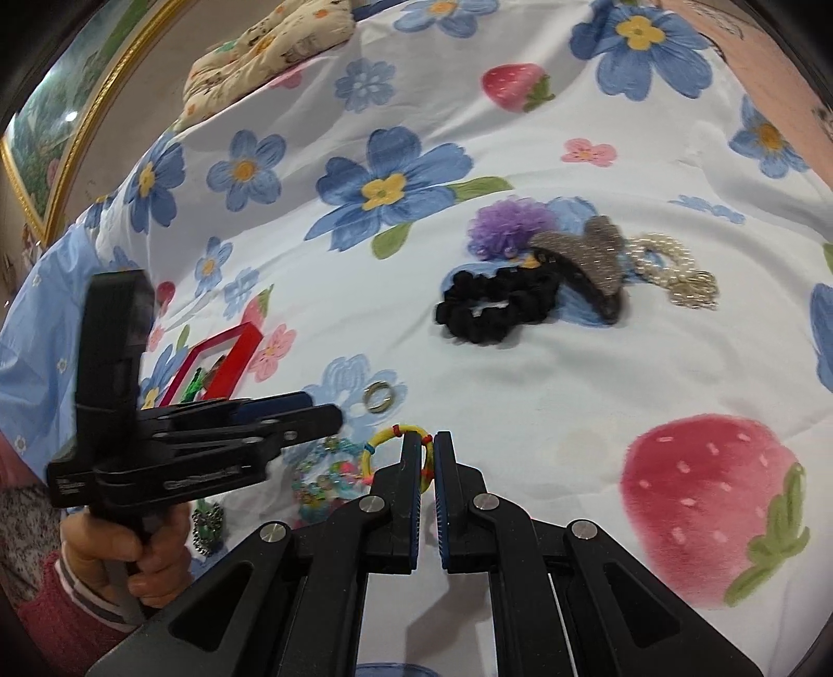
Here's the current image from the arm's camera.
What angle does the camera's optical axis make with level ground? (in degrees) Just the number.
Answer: 41
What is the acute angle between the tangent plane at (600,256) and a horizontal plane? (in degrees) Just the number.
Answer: 9
